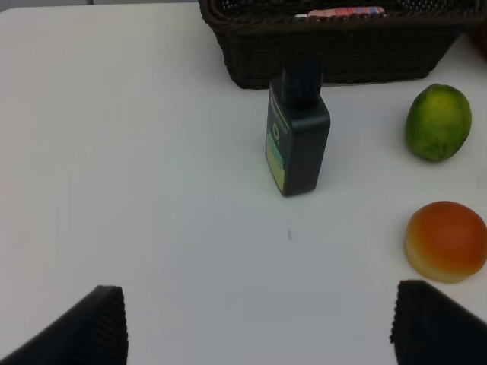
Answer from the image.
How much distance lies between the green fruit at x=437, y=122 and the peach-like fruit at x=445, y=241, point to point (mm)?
about 127 millimeters
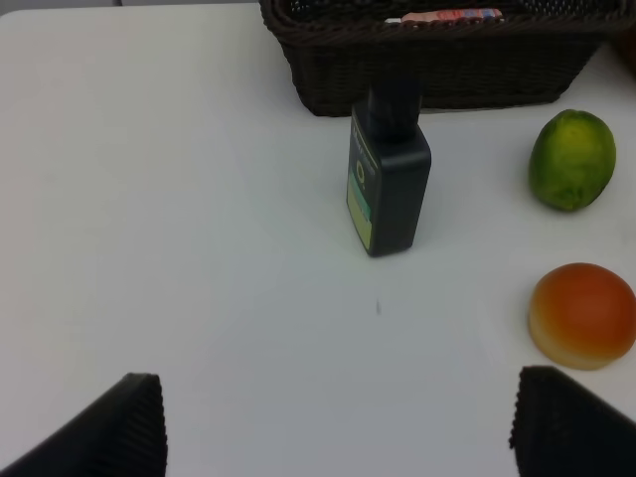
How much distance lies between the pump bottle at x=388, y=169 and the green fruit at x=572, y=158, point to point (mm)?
about 157 millimeters
